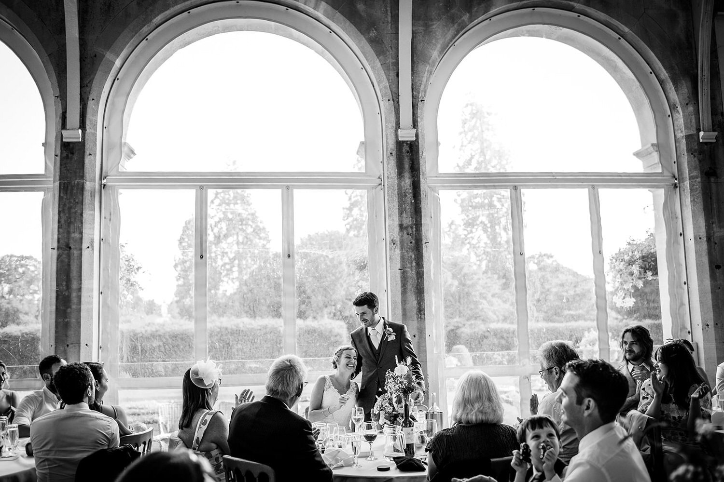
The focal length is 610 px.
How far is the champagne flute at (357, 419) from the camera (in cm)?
405.5
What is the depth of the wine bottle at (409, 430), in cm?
387.5
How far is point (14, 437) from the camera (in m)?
3.926
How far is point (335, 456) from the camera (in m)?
3.596
